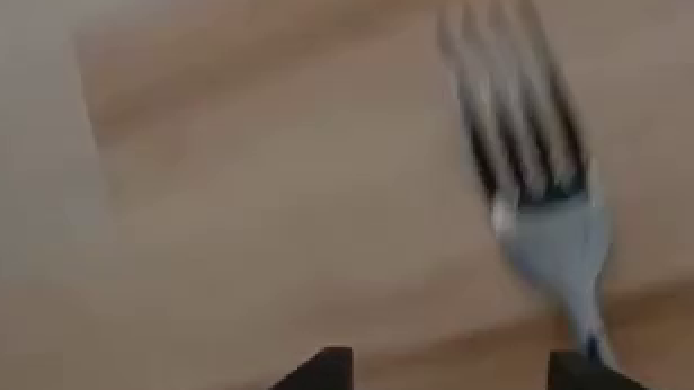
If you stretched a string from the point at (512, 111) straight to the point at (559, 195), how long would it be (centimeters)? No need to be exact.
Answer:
Around 2 centimeters
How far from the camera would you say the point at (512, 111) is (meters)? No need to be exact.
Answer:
Around 0.15 meters
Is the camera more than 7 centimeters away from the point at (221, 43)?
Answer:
Yes
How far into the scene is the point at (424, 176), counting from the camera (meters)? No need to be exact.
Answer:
Around 0.15 meters
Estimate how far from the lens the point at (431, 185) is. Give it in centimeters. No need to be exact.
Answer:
Around 15 centimeters
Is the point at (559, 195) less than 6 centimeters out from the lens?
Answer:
No
